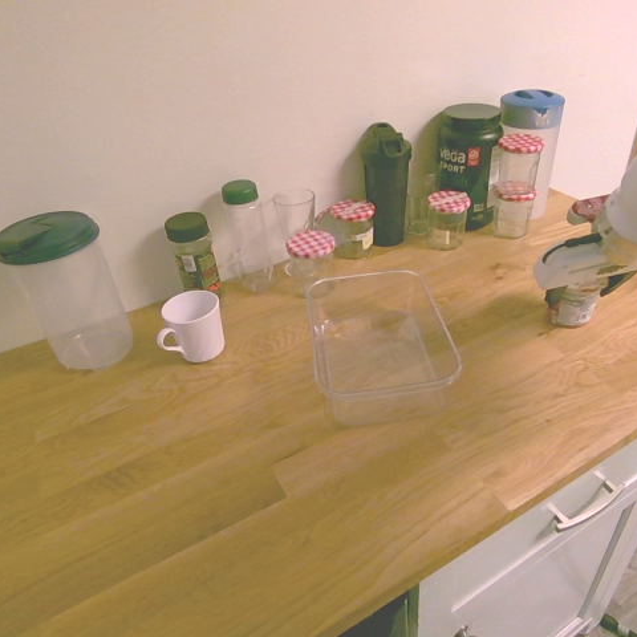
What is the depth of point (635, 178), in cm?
54.9
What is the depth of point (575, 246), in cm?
64.3
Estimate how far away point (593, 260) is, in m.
0.66
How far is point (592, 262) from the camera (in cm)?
66.5
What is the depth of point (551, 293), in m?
0.78
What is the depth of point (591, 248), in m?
0.66
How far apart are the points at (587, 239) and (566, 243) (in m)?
0.03
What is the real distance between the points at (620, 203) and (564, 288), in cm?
17.8
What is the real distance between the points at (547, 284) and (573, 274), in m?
0.04
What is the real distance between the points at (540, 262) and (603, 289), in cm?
19.0
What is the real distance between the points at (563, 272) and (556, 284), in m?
0.03
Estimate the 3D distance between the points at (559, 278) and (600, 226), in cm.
8.5
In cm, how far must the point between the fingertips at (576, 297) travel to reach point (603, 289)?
4.1
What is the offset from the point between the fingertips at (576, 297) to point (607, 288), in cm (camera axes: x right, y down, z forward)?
4.0, -1.4, -1.6
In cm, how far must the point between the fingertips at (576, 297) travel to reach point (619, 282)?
6.8
